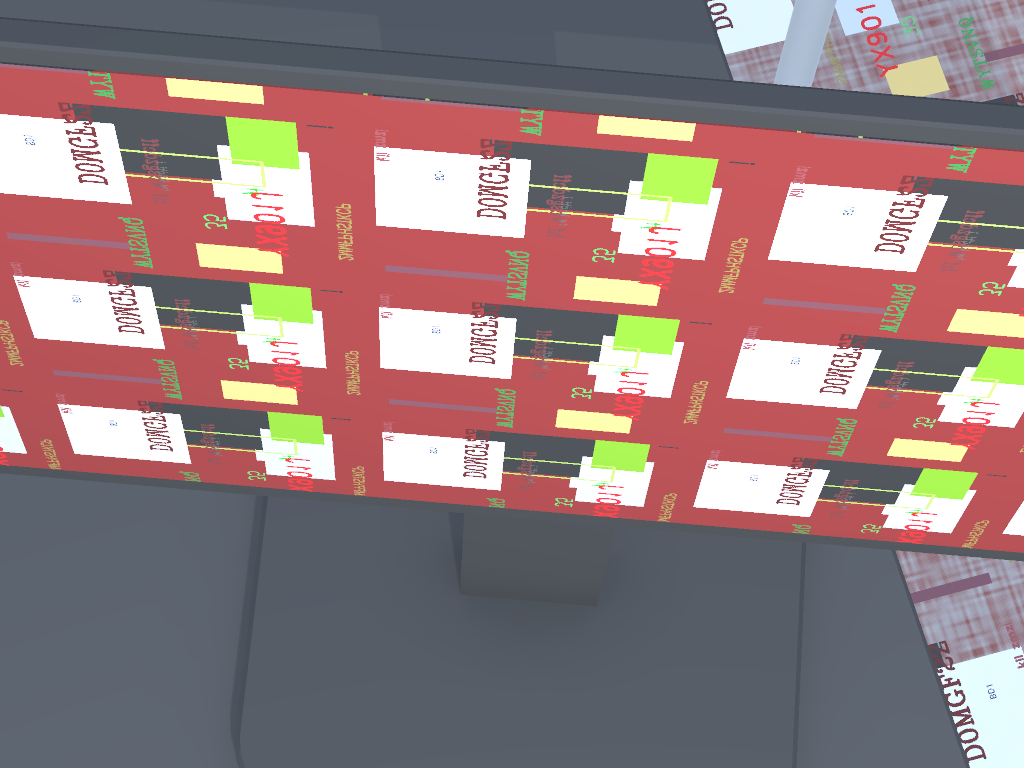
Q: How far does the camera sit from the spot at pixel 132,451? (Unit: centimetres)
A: 93.5 cm, roughly.
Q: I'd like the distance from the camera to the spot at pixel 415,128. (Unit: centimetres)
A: I'd say 68.7 cm.
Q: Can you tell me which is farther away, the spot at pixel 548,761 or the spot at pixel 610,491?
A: The spot at pixel 548,761 is further.
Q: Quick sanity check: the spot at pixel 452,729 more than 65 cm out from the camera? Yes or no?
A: yes
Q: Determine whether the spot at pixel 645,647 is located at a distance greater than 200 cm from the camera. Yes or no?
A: no
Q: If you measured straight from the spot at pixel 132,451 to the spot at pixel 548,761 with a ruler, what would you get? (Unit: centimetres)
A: They're about 23.5 cm apart.
